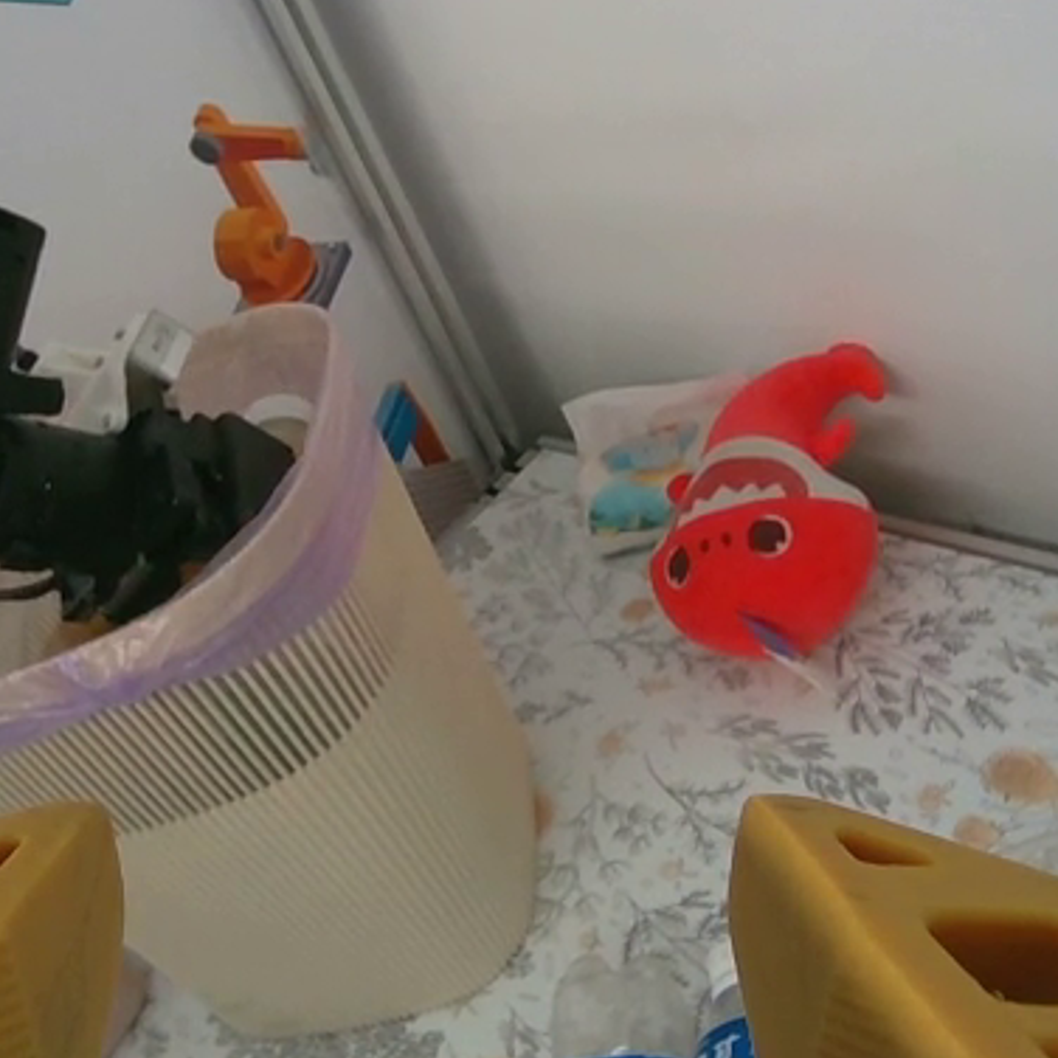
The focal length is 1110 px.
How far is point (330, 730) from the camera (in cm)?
45.0
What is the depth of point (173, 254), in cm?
77.2
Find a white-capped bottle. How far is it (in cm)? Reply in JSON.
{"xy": [626, 1022], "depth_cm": 46.4}
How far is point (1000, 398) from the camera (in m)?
0.63
